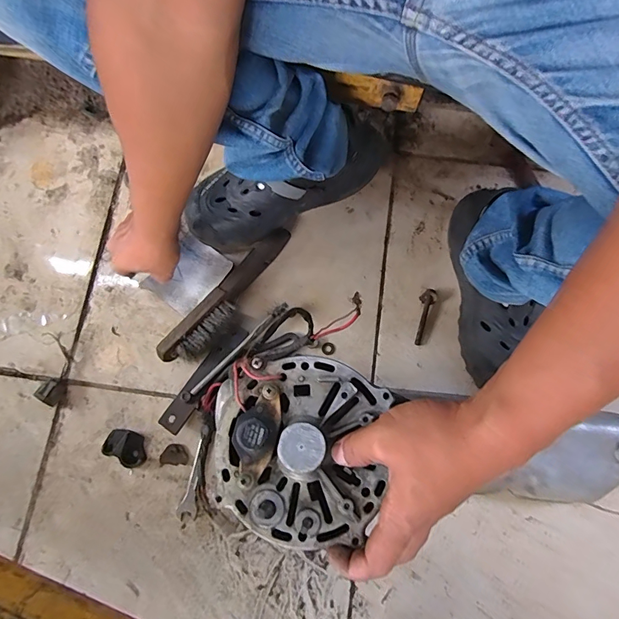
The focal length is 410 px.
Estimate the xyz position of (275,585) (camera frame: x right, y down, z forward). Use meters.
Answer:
(-0.040, 0.327, 0.491)

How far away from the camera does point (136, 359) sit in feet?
1.834

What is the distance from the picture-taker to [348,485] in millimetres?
297

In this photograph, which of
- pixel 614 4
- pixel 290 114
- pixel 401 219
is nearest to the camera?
pixel 614 4

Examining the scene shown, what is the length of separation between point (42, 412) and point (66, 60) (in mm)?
417

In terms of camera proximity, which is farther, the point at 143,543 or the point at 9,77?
the point at 9,77

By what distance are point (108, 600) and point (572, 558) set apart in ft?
1.828

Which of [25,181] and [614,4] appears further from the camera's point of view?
[25,181]

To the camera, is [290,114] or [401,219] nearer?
[290,114]

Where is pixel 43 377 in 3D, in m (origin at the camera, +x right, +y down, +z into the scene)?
(-0.353, 0.091, 0.549)

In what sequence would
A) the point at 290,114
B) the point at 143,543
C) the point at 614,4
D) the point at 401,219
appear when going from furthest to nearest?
the point at 401,219 > the point at 143,543 > the point at 290,114 > the point at 614,4

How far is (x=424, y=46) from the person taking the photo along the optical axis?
0.313 metres

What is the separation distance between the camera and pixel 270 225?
1.879 ft

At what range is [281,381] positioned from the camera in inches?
12.74

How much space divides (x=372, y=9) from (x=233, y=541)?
0.555m

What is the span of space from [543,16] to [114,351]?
565 mm

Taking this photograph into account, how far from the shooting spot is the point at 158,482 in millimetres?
519

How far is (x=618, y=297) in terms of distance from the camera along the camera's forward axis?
19.0 cm

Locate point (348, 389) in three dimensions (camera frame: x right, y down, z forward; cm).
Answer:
(2.9, 6.0, 31.3)

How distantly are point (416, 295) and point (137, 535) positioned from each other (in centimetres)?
47.2

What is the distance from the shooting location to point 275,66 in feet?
1.350

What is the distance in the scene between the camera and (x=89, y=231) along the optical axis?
59.9cm

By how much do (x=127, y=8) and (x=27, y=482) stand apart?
537 millimetres
